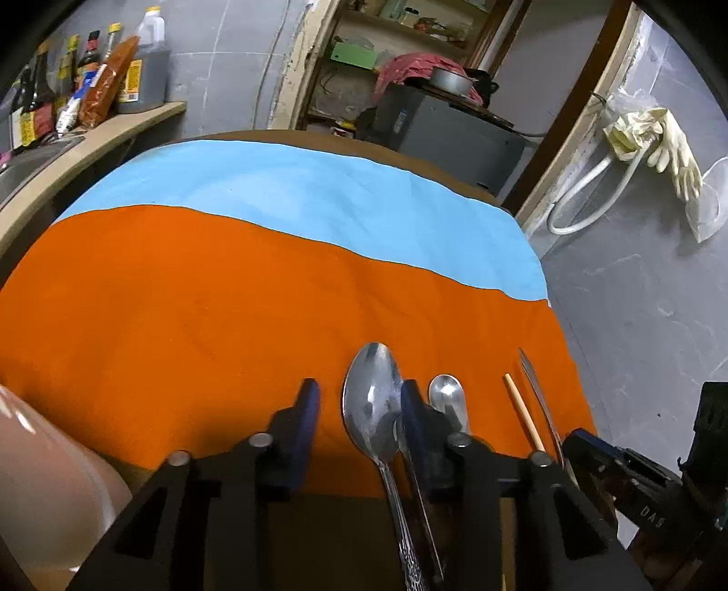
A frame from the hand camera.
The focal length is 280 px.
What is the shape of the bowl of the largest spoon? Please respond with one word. Oval
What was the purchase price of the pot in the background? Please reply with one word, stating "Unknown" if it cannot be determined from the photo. Unknown
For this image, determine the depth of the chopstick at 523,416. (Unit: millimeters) 152 millimetres
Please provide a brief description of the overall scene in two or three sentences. The photo shows a kitchen area with a surface covered in orange and light blue, on which spoons and other slender utensils lie near the dark gripper. Bottles stand on a counter at the upper left, and a pot and a pinkish-red cloth rest on a dark appliance in the background. Pale rubber gloves and a white hose hang near the grey wall on the right.
